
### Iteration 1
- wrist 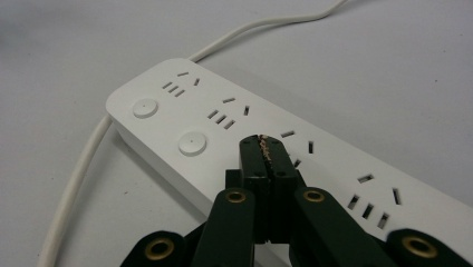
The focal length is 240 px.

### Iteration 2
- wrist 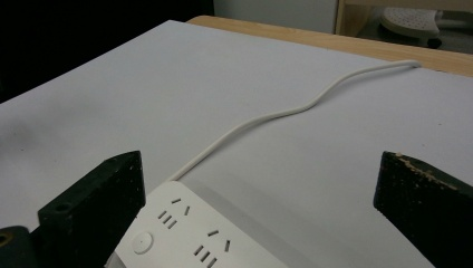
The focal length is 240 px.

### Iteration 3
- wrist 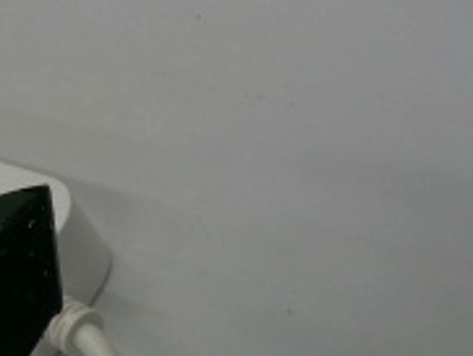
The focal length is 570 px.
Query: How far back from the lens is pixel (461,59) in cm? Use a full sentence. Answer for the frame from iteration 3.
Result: Pixel (461,59) is at a depth of 22.4cm.
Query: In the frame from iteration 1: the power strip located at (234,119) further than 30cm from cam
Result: no
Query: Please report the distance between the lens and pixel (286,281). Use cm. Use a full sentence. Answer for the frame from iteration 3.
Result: Pixel (286,281) has a depth from the camera of 16.9cm.
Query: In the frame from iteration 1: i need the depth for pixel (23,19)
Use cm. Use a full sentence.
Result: The camera is separated from pixel (23,19) by 29.5cm.
